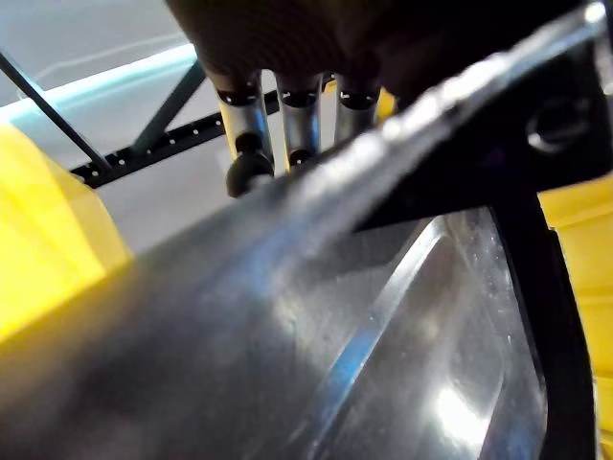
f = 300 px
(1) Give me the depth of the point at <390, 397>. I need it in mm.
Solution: 95 millimetres
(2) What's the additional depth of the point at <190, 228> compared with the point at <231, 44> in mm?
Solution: 26 millimetres
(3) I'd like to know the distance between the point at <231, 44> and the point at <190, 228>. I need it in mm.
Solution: 44 millimetres
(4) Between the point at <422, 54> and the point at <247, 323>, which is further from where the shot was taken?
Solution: the point at <247, 323>
